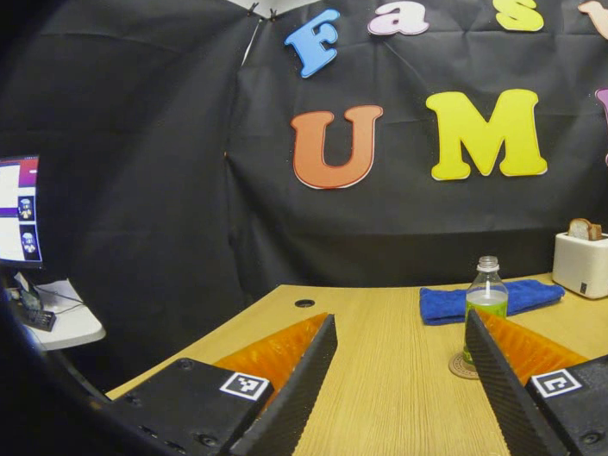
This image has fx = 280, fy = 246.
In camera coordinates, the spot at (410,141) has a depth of 0.66 m.
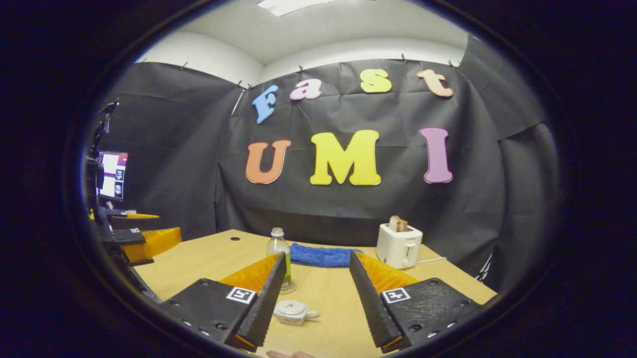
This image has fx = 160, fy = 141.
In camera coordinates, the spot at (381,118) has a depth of 0.69 m.
